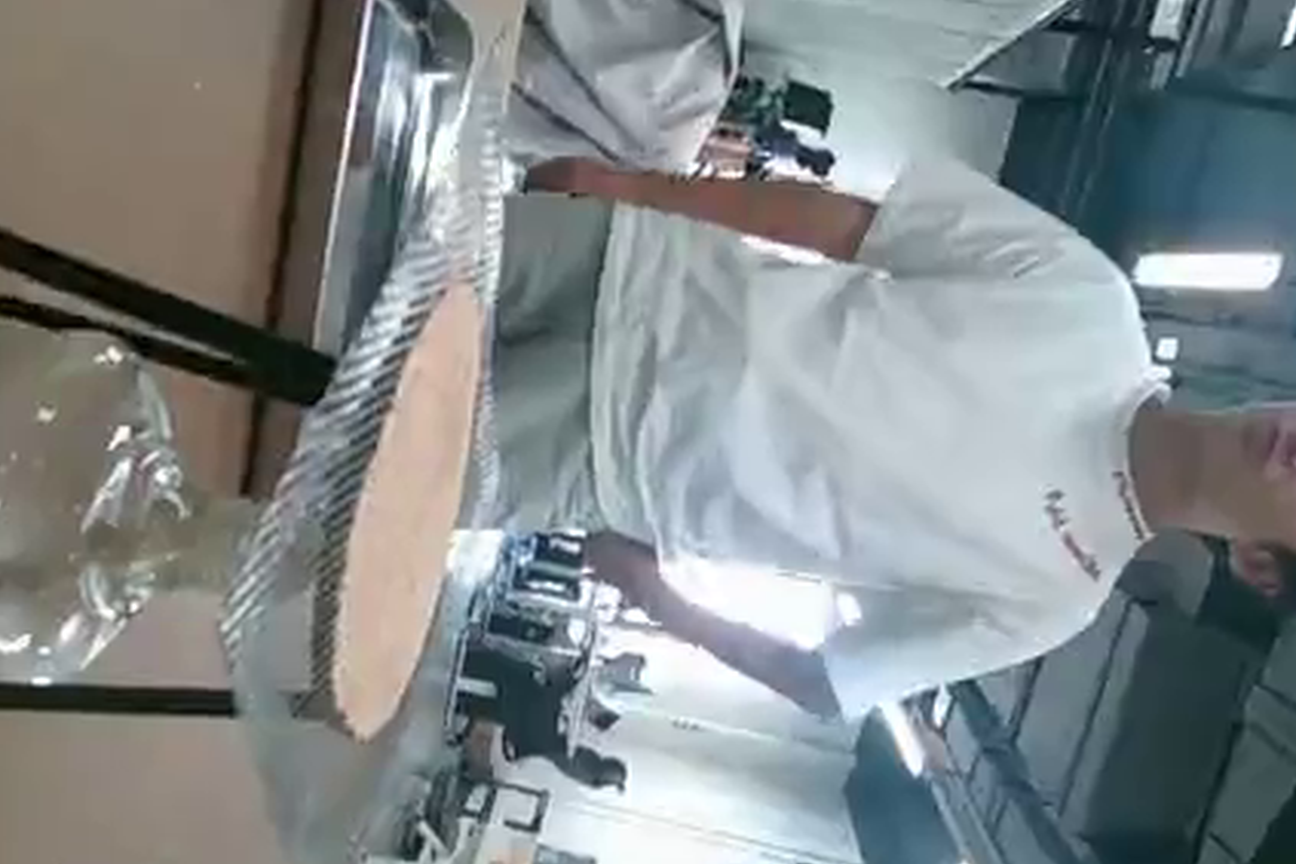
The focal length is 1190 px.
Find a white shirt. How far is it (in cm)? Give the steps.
Pixel: (893, 424)
Edge pixels: (599, 482), (1145, 403)
Span in the image = √((1145 − 599)² + (482 − 403)²) = 552 px
Actual span ≈ 54.1 cm
Depth = focal length × actual span ÷ span in the image = 1190 × 54.1 ÷ 552 = 116.6 cm
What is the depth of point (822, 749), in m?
7.151
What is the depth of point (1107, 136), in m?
5.816
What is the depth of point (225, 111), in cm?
39.8
